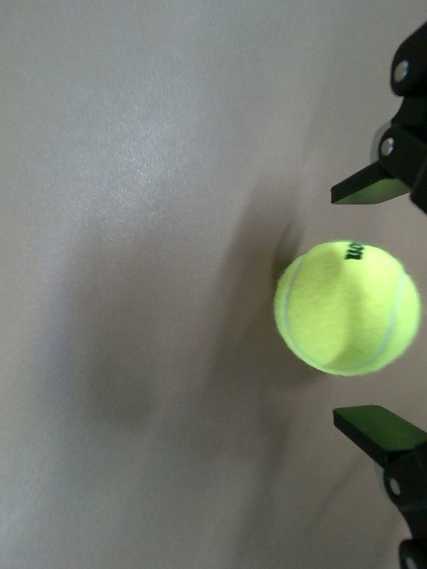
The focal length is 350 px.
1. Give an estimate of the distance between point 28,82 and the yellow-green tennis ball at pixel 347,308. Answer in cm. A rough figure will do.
18 centimeters
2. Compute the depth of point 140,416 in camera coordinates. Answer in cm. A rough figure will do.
18 centimeters
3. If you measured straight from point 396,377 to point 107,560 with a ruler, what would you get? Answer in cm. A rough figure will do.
20 centimeters
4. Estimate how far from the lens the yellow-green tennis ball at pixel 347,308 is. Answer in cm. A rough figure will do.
15 centimeters
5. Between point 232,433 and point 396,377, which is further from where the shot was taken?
Point 396,377
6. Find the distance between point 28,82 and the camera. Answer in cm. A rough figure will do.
16 centimeters
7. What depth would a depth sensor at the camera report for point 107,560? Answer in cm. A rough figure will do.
18 centimeters
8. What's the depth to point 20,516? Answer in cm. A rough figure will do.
17 centimeters
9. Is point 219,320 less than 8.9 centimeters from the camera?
No
